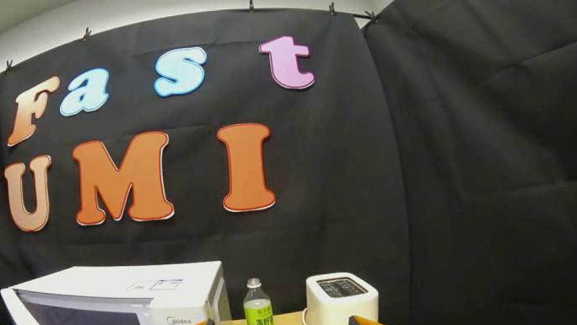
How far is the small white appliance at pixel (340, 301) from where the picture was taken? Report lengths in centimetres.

42.4

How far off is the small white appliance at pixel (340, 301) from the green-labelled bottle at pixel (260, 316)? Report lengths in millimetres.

177

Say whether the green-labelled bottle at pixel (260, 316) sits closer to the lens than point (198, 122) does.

yes

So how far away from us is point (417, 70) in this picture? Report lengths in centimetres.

90.4

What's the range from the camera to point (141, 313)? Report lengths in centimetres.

27.4

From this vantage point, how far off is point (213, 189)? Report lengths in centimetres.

78.7

